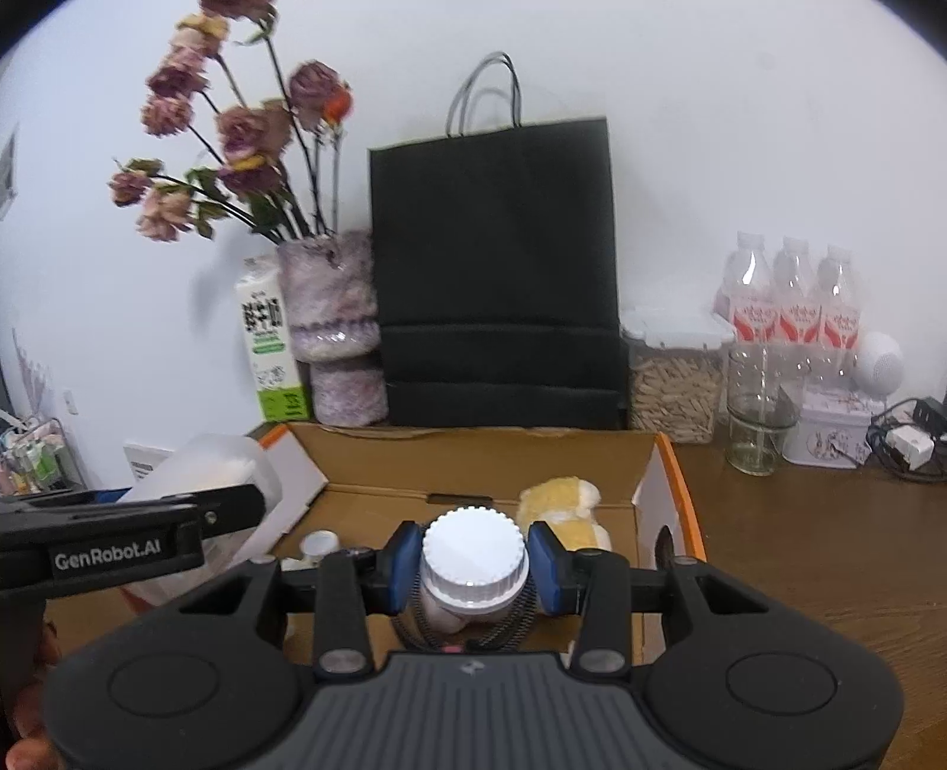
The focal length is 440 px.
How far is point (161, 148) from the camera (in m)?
0.55
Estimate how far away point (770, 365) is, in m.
0.38
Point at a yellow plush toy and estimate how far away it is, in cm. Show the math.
Location: (563, 503)
Endpoints: (515, 514), (594, 513)
Apparent size = sqrt((594 - 515)**2 + (514 - 513)**2) = 79 px
Actual size ~ 5.2 cm
Distance from the camera = focal length * actual size / apparent size = 440 * 5.2 / 79 = 29.0 cm
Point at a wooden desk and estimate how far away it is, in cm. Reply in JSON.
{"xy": [828, 545], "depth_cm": 26.2}
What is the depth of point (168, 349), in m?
0.75
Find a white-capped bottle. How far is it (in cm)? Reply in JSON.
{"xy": [473, 556], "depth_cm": 13.6}
